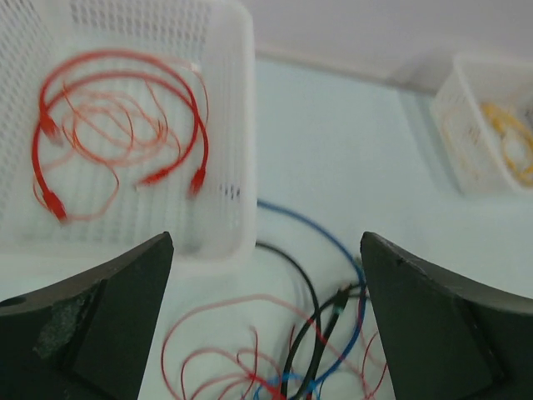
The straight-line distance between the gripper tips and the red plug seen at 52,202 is 28.7 centimetres.
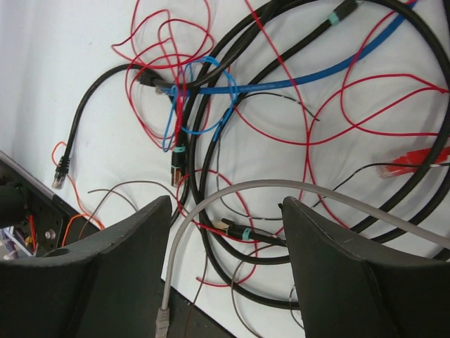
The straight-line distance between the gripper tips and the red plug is 14.3 centimetres.
